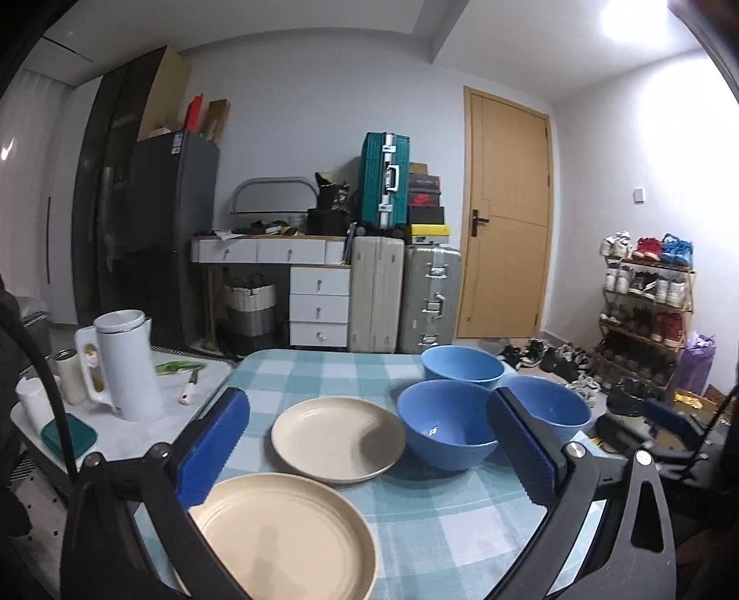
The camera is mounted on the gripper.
* **the surface at x=273, y=156 range from camera:** 1.8 metres
* **the surface at x=189, y=266 camera distance:** 1.6 metres
* **the surface at x=424, y=450 z distance from camera:** 0.3 metres
* **depth order the surface at x=332, y=207 vs the surface at x=196, y=365 - farther:** The surface at x=332, y=207
* **depth at the surface at x=379, y=196:** 1.6 metres
* **the surface at x=424, y=450 → the surface at x=427, y=305 length:** 1.4 metres
* **the surface at x=427, y=305 z distance from camera:** 1.7 metres
